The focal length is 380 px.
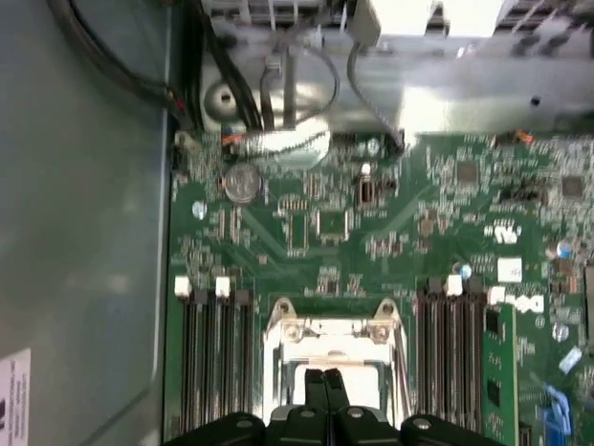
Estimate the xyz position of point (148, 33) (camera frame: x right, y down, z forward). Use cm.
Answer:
(-7.1, -9.1, 18.2)

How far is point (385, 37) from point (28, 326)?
0.473 ft

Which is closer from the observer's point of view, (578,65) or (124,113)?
(124,113)

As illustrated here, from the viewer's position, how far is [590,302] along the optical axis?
0.198 metres

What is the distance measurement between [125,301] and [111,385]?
34mm

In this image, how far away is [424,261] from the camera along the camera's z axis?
0.204m

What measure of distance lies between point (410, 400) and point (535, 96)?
190mm

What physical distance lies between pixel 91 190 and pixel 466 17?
0.474 ft

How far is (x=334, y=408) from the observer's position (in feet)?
0.385

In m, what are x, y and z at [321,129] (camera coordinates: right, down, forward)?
(0.014, -0.051, 0.210)

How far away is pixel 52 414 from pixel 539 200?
237mm

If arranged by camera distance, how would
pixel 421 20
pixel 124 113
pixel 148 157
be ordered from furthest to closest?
pixel 148 157, pixel 124 113, pixel 421 20

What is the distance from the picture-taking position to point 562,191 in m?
0.207

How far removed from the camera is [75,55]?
0.410 ft

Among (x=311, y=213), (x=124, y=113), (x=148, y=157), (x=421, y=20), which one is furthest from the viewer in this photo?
(x=311, y=213)

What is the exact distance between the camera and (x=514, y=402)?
6.55 inches

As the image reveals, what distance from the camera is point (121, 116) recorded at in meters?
0.157

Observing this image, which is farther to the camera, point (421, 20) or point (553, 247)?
point (553, 247)

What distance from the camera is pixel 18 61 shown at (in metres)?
0.100

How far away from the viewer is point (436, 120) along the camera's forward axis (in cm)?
22.4

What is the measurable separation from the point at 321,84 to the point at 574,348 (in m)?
0.203

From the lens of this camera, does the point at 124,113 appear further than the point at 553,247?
No

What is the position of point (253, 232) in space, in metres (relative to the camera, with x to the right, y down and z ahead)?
(-0.024, 0.005, 0.206)
